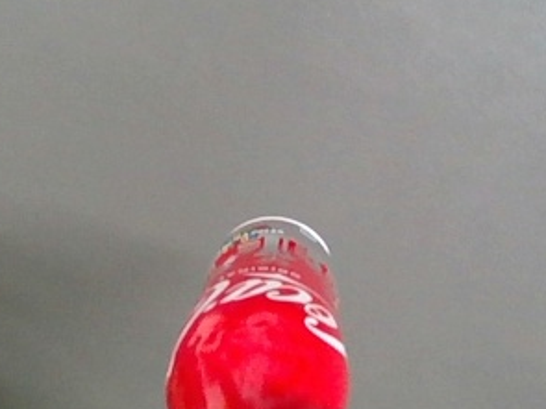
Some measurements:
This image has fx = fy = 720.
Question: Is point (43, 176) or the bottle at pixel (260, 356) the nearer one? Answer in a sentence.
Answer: Comparing how far point (43, 176) and the bottle at pixel (260, 356) are from the camera, the nearer is the bottle at pixel (260, 356).

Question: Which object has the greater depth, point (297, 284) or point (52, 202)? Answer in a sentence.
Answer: As for point (297, 284) and point (52, 202), the farther away is point (52, 202).

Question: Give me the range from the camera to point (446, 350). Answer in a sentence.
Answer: The photo places point (446, 350) at a depth of 64 cm.

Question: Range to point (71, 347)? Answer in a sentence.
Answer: In this image, the depth of point (71, 347) is roughly 64 cm.

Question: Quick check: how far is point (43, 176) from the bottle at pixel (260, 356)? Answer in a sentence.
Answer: From point (43, 176) to the bottle at pixel (260, 356) it is 49 cm.

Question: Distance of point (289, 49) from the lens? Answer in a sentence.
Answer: Relative to the camera, point (289, 49) sits at a depth of 60 cm.

